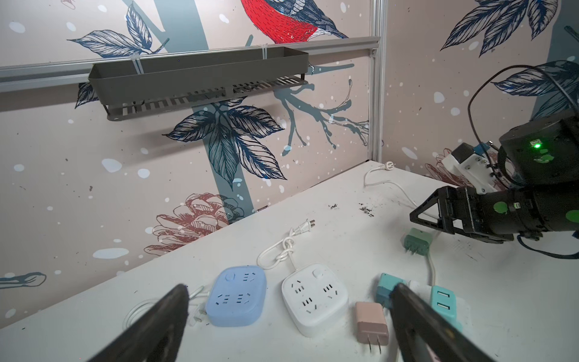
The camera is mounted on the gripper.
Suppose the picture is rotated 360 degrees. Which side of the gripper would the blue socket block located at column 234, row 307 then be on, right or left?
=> left
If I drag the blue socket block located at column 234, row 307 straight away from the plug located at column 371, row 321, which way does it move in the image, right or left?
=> left
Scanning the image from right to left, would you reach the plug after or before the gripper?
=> before
